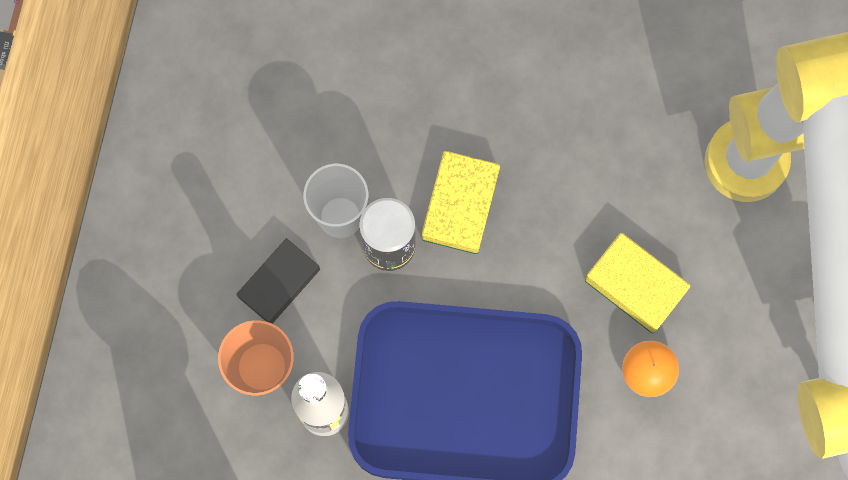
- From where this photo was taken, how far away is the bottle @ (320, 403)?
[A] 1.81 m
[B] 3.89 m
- [A]
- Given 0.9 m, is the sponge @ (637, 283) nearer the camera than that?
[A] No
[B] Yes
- [A]
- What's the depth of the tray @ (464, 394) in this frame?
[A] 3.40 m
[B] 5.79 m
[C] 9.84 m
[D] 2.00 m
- [D]
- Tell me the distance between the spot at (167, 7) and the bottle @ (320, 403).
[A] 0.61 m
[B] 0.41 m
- [A]
